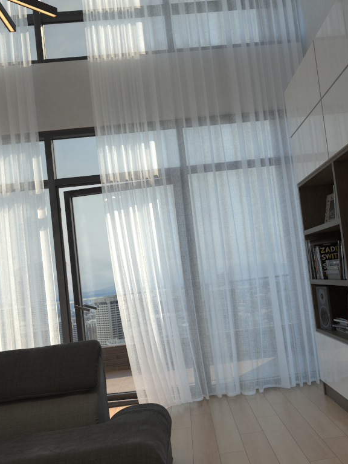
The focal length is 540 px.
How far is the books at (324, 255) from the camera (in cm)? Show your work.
Opposite edges: (324, 241), (324, 279)
Physical span ≈ 30.5 cm
Span in the image = 279 - 241 = 38 px
Depth = focal length × physical span / span in the image = 540 × 30.5 / 38 = 433.4 cm
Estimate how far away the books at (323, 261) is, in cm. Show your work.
Opposite edges: (325, 243), (325, 279)
Physical span ≈ 27.6 cm
Span in the image = 279 - 243 = 36 px
Depth = focal length × physical span / span in the image = 540 × 27.6 / 36 = 414.0 cm
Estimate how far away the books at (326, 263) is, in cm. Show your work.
Opposite edges: (327, 243), (327, 278)
Physical span ≈ 26.5 cm
Span in the image = 278 - 243 = 35 px
Depth = focal length × physical span / span in the image = 540 × 26.5 / 35 = 408.9 cm
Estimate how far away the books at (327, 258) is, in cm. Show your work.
Opposite edges: (328, 243), (330, 278)
Physical span ≈ 26.3 cm
Span in the image = √((330 - 328)² + (278 - 243)²) = 35 px
Depth = focal length × physical span / span in the image = 540 × 26.3 / 35 = 405.8 cm
